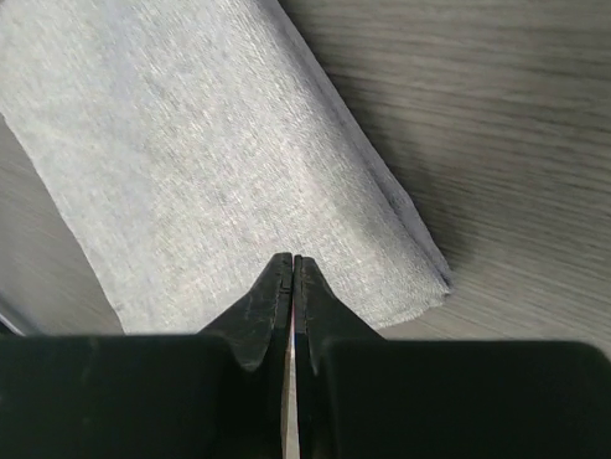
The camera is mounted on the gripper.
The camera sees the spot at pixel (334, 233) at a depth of 19 cm.
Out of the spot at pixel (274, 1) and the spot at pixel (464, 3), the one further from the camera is the spot at pixel (274, 1).
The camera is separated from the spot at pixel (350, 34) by 16 cm.
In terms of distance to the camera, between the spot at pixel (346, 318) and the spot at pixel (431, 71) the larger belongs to the spot at pixel (431, 71).
